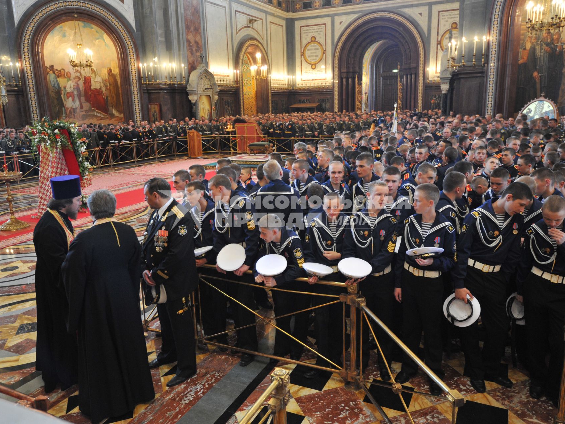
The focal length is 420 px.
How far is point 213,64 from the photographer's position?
2552 cm

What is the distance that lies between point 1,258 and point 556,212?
8156 mm

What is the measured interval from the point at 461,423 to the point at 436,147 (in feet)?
18.3

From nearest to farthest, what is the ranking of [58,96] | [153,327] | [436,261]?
[436,261] → [153,327] → [58,96]

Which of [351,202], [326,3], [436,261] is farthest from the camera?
[326,3]

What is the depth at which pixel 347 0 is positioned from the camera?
99.9 ft

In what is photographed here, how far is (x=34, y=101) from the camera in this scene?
62.0ft

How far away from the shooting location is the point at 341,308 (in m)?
4.07

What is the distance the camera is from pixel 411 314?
12.6 feet

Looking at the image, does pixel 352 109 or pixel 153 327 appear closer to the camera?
pixel 153 327

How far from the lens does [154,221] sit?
12.7 feet

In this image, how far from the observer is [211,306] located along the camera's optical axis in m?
4.69

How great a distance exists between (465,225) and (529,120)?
14082mm

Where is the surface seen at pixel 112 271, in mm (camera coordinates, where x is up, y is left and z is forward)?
(-458, 1314, 3290)

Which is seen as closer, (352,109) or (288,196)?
(288,196)

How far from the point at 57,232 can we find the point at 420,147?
5433 millimetres

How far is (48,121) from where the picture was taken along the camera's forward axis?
978cm

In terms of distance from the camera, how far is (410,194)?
524 cm

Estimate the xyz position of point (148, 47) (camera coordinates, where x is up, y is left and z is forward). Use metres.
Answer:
(8.38, 6.84, 21.65)

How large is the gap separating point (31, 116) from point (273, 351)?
62.1ft

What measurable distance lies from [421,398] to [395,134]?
783cm

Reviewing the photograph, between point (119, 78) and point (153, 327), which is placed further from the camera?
point (119, 78)

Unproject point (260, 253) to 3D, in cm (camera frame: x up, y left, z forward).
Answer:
(-42, 22, 431)
